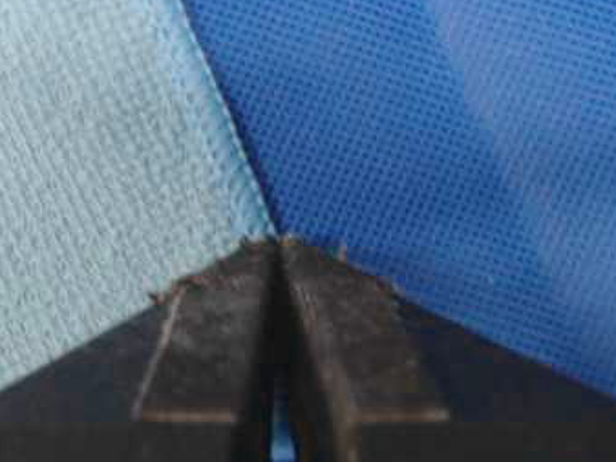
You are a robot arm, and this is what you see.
For this image, determine the depth of the spot at pixel (x=414, y=110). Tell me briefly.
6.7 inches from the camera.
Please determine whether the spot at pixel (x=74, y=234) is closer to the camera than the spot at pixel (x=494, y=364). True or false?
false
So how far away from us is the spot at pixel (x=499, y=163) in this picture? Tell me briefly.
Looks like 6.7 inches.
